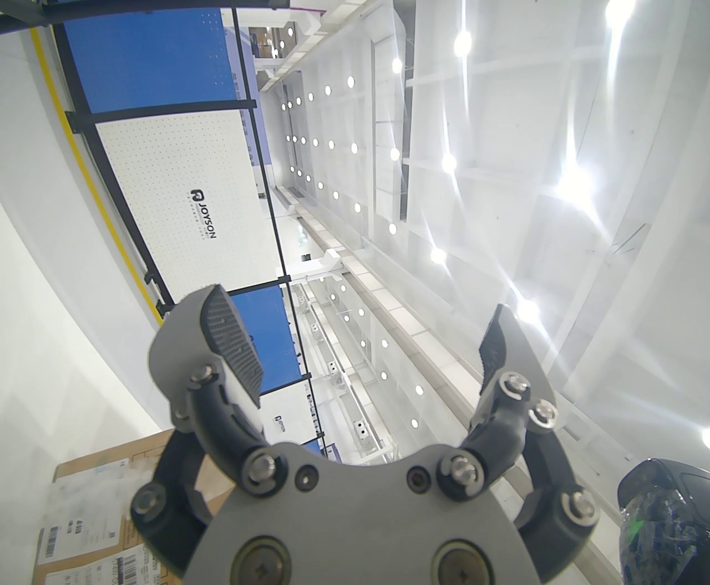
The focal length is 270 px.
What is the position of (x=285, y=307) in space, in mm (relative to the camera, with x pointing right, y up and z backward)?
(-884, -171, -3071)

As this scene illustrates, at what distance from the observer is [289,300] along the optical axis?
2.838 meters

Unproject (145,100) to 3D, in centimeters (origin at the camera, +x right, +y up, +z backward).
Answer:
(-145.6, 128.5, -165.3)

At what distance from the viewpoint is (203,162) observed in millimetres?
1921

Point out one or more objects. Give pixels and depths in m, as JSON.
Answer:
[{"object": "labelled carton", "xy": [94, 511], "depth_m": 0.268}]

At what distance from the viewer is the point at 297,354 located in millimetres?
3191

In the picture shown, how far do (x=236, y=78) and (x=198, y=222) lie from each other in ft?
3.604

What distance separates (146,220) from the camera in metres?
1.932

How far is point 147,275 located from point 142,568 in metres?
2.433

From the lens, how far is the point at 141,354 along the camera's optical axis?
1799 mm

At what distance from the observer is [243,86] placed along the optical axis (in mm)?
1891

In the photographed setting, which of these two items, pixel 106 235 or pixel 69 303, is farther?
pixel 106 235

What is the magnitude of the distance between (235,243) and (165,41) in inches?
55.50

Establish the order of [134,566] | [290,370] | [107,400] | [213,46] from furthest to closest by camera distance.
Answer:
1. [290,370]
2. [213,46]
3. [107,400]
4. [134,566]

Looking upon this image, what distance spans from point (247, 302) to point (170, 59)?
74.73 inches

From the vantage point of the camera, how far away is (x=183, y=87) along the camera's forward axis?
1.707 meters

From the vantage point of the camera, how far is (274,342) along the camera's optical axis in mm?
2903
